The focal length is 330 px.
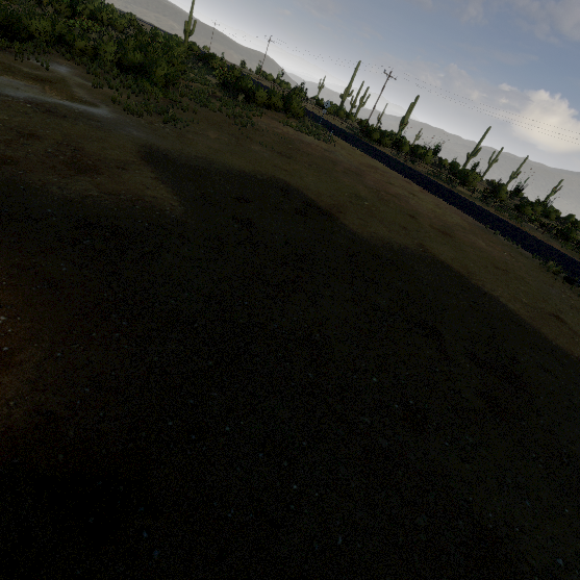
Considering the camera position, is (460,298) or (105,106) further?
(105,106)

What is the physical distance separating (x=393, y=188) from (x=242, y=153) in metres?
10.0

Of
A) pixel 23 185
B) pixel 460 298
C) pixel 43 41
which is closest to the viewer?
pixel 23 185

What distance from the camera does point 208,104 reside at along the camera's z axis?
19902 mm

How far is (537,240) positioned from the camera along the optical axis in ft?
80.5

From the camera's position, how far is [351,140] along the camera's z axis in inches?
1383

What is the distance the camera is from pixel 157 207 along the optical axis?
698 cm

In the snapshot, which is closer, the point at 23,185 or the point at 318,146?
the point at 23,185

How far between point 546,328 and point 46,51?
25621 mm

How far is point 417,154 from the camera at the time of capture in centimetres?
4662

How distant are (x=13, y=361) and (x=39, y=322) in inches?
23.9

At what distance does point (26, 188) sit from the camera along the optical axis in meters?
5.90

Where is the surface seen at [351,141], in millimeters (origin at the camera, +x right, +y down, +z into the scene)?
(6273, -15231, 33797)

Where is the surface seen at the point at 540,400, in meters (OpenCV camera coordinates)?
(4.82, 2.11, 6.42)

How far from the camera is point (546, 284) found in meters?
14.2

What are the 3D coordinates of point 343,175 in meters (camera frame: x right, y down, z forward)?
(2.89, -6.24, 18.01)

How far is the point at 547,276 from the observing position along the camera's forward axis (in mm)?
15390

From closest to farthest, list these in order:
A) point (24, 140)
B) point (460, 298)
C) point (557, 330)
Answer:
point (24, 140)
point (460, 298)
point (557, 330)

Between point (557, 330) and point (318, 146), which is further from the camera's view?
point (318, 146)

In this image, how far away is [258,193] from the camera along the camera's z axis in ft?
34.6

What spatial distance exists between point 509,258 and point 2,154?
18505mm

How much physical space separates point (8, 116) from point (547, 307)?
17054 millimetres

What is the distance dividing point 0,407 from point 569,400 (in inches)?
359
